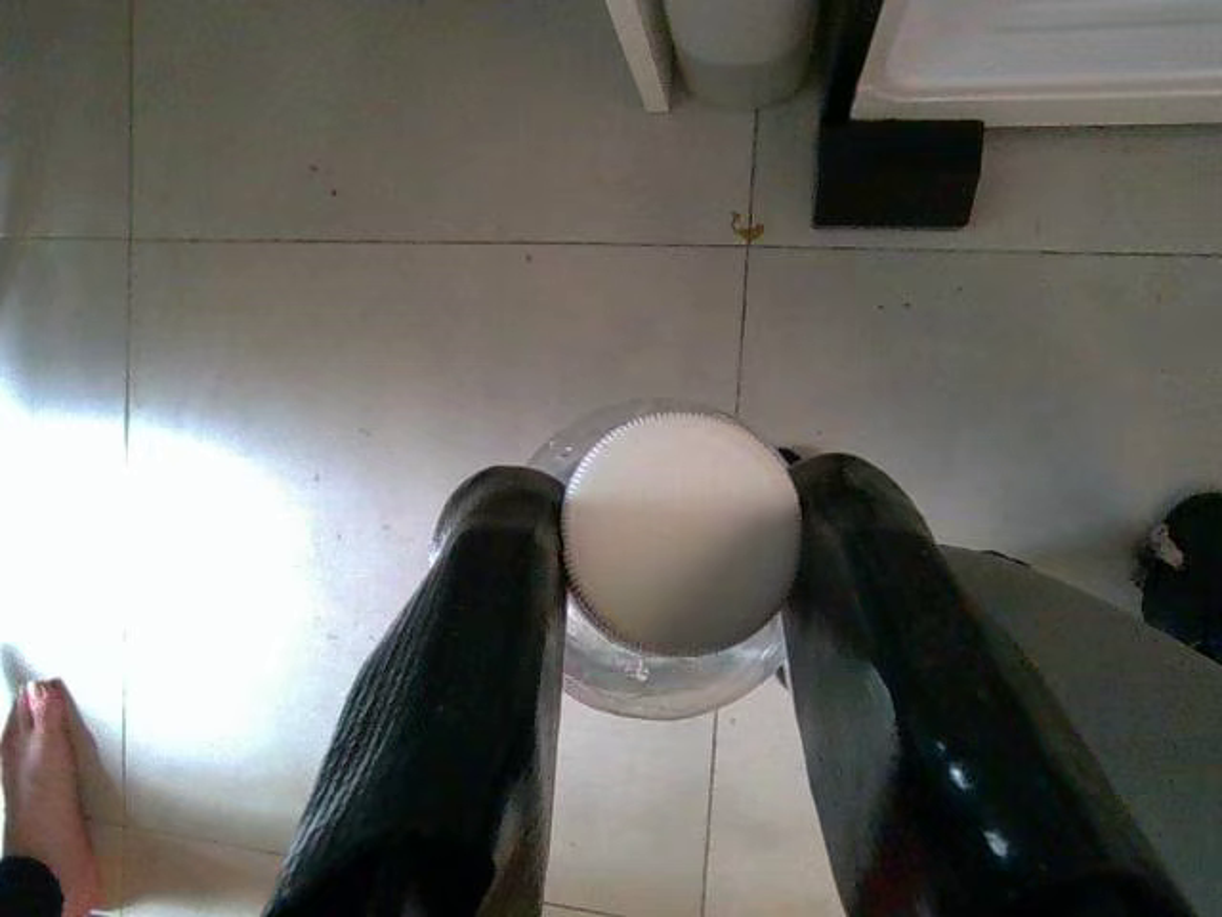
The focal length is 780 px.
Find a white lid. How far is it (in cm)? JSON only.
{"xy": [680, 520], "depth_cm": 8.8}
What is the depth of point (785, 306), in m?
0.62
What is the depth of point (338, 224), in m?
0.69
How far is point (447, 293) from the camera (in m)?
0.67
